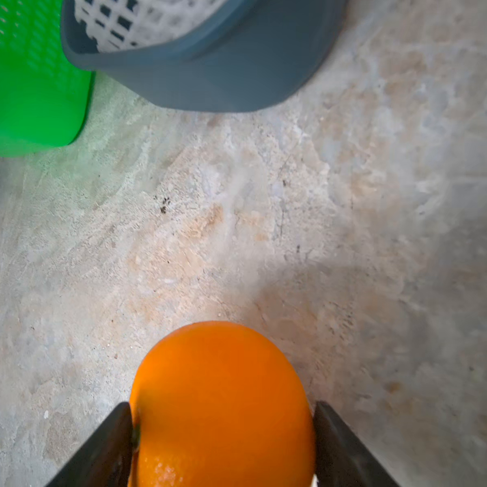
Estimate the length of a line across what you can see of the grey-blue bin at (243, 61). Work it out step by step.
Real span: about 13.9 cm
Edges: (66, 56), (326, 56)
Span in pixels = 326 - 66 = 260 px
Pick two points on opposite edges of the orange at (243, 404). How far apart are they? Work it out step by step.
Real span: about 5.7 cm
Edges: (130, 404), (308, 404)
Span in pixels = 308 - 130 = 178 px
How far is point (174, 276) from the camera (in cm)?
18.3
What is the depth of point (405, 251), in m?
0.110
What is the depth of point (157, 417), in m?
0.081
